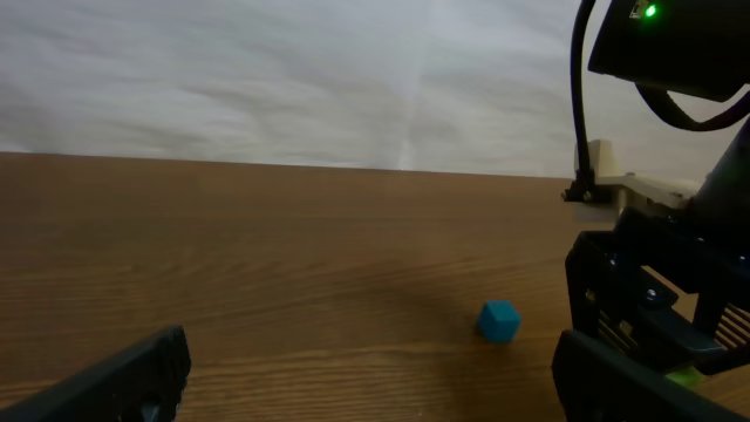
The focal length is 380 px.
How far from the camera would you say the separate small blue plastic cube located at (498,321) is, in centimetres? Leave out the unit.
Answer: 34.5
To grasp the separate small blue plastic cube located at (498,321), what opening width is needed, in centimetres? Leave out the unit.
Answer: 3.9
